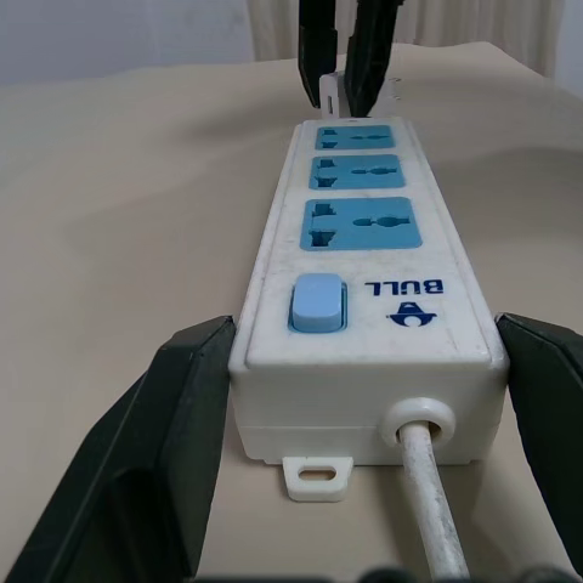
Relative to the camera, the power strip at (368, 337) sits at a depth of 96 mm.
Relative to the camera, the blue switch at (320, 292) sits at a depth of 104 mm.
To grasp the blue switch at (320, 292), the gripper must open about 11 mm.
